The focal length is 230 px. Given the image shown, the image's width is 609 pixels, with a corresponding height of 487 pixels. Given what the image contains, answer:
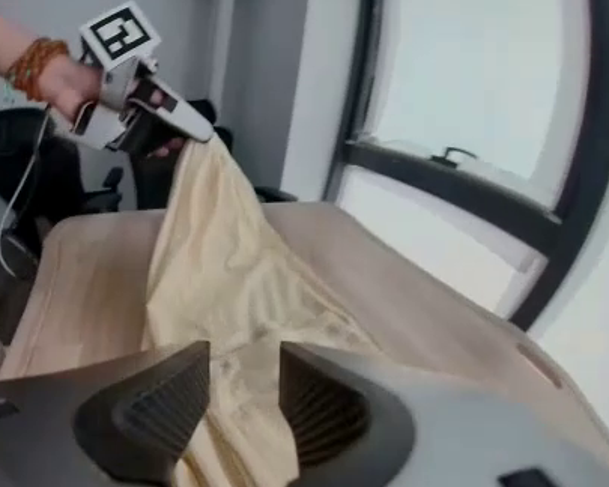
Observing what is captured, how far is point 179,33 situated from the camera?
42.27 inches

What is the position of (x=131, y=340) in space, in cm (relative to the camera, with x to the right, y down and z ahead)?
(-18.4, 11.3, 19.2)

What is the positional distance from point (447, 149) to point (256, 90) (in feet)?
3.17

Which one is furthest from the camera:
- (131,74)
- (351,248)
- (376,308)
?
(351,248)

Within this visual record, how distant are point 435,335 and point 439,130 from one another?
2.464ft

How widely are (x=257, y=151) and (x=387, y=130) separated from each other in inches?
25.16

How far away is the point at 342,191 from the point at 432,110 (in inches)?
21.40

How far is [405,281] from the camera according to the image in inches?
16.89

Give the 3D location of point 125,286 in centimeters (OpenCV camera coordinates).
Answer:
(-24.3, 6.5, 24.6)

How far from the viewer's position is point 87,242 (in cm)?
28.7

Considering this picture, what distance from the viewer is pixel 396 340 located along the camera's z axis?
0.29 meters

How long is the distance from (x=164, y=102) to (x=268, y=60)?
3.462 ft

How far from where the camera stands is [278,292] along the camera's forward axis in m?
0.30

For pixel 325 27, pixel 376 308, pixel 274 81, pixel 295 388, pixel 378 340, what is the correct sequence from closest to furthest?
pixel 295 388 < pixel 378 340 < pixel 376 308 < pixel 325 27 < pixel 274 81

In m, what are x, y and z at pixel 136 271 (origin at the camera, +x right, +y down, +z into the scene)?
(-0.248, 0.046, 0.276)

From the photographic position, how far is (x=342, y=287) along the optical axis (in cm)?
37.1

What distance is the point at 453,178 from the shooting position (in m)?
0.69

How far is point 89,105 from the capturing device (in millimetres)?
139

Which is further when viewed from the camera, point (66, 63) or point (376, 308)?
point (376, 308)

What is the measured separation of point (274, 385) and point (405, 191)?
865 mm

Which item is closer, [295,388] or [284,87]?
[295,388]

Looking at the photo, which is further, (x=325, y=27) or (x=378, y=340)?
(x=325, y=27)

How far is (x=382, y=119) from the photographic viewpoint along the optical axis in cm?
92.7
